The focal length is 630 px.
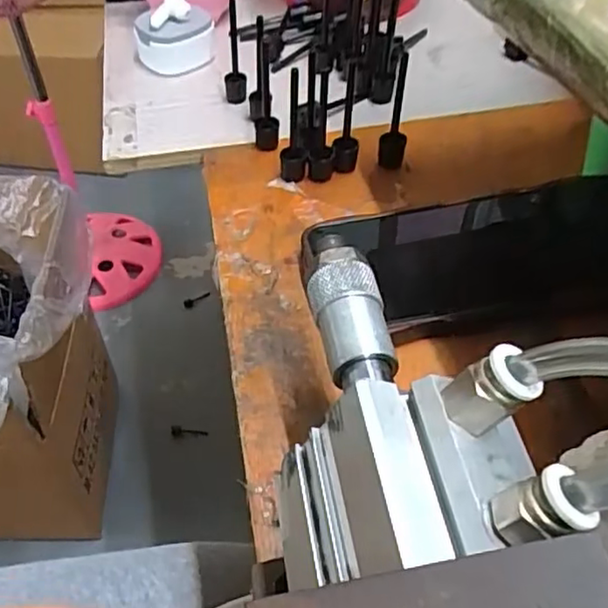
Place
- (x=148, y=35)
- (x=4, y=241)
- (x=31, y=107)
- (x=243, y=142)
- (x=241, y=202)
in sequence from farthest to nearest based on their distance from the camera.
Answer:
(x=31, y=107) > (x=4, y=241) > (x=148, y=35) > (x=243, y=142) > (x=241, y=202)

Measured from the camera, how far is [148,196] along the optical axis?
1.558 meters

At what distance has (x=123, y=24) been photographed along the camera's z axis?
520 mm

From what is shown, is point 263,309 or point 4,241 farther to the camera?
point 4,241

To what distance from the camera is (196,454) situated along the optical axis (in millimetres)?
1062

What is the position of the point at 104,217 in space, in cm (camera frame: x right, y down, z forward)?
(-45.8, -19.4, 140.6)

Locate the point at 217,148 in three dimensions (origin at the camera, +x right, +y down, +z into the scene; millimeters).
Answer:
(-57, -97, 405)

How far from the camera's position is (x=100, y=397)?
97.5 centimetres

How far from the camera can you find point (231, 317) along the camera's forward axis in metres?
0.306

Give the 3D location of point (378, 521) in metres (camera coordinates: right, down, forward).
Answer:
(0.017, 0.052, 0.150)

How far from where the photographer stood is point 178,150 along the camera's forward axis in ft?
1.323

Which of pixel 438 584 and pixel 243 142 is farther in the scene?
pixel 243 142

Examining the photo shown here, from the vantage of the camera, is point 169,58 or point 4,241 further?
point 4,241

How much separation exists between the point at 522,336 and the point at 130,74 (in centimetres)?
34.4

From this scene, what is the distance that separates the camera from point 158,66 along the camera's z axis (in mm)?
468

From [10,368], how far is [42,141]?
1.036 metres

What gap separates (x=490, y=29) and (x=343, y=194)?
21.1 cm

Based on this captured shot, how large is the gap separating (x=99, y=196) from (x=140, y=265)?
1.251ft

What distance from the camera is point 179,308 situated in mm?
1276

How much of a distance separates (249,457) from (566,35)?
0.180 meters

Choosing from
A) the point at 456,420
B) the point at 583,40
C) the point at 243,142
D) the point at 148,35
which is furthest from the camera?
the point at 148,35

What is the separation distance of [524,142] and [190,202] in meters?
1.207

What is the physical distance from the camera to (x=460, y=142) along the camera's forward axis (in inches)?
15.72
